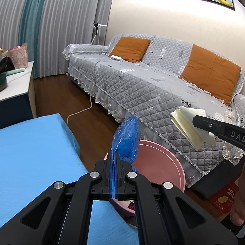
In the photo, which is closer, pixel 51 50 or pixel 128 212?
pixel 128 212

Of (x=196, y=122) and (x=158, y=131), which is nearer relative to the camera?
(x=196, y=122)

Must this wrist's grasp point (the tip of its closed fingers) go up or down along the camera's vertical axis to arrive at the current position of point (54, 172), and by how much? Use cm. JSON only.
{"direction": "down", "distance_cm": 7.3}

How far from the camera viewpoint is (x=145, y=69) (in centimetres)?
89.8

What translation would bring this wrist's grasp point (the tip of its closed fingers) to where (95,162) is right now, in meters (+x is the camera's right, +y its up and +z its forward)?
(-0.134, -0.185, 0.469)

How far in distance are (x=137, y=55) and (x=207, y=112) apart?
1118 millimetres

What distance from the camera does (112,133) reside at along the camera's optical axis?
0.823 metres

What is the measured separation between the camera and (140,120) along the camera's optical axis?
0.656 metres

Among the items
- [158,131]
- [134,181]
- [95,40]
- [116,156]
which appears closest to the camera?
[134,181]

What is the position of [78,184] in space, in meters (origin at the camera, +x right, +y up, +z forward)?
(-0.029, -0.041, 0.065)

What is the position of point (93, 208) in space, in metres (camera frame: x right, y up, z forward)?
(-0.049, -0.156, 0.163)

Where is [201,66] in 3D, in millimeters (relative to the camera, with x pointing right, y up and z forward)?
(666, 457, 714)

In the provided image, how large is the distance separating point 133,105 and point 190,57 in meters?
0.745

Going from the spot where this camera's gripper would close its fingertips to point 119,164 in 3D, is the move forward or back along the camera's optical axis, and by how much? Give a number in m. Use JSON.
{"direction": "back", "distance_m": 0.037}

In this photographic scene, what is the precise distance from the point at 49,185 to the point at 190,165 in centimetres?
55.9

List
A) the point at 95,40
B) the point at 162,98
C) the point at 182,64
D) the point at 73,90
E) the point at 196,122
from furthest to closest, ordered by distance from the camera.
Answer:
the point at 95,40, the point at 73,90, the point at 182,64, the point at 162,98, the point at 196,122

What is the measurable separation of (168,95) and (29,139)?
0.552m

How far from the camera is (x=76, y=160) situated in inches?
9.46

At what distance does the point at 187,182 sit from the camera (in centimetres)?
48.0

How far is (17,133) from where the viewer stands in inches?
9.57

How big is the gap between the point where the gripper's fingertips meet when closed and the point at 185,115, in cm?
13.4

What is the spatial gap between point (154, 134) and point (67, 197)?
57.7cm

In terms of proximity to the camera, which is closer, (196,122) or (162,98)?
(196,122)

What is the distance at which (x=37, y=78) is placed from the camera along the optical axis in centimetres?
155.3

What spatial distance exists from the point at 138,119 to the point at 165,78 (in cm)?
31.8

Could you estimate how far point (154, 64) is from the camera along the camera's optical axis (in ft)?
3.790

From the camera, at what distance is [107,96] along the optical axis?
840 millimetres
